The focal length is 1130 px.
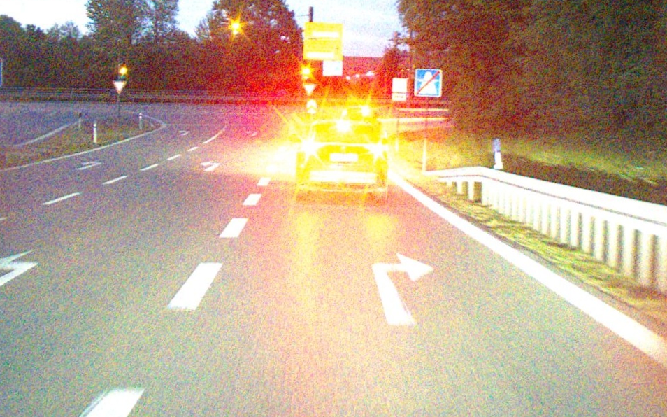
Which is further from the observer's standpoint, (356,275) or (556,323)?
(356,275)

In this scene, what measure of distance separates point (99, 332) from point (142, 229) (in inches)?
329

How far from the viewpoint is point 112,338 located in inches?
328

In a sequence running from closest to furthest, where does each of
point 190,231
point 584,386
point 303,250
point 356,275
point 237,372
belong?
point 584,386 < point 237,372 < point 356,275 < point 303,250 < point 190,231

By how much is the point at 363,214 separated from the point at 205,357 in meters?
12.4

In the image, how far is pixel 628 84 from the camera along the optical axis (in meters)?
22.8

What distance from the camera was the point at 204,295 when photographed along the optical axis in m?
10.4

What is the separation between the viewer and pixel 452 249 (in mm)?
14537

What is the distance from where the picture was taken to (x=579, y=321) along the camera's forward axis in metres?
9.03

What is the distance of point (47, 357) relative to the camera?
771 cm

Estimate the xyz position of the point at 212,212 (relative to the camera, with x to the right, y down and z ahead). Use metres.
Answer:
(-2.12, 0.05, 20.11)

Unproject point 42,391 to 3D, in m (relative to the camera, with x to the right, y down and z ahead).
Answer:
(-1.68, 1.00, 6.73)

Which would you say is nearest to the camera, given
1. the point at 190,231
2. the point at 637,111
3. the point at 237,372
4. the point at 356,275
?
the point at 237,372

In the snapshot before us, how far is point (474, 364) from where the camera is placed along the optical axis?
24.3 feet

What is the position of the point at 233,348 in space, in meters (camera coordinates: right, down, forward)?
(-0.69, 0.92, 7.95)

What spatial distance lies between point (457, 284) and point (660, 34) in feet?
34.2

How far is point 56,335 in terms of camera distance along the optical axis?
8544 millimetres

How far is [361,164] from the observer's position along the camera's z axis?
21501mm

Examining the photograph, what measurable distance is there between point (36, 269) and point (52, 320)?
130 inches

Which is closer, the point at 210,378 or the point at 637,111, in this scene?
the point at 210,378

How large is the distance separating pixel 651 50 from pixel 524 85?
15826 millimetres

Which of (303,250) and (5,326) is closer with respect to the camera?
(5,326)

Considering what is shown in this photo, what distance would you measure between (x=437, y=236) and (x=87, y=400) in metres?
10.3
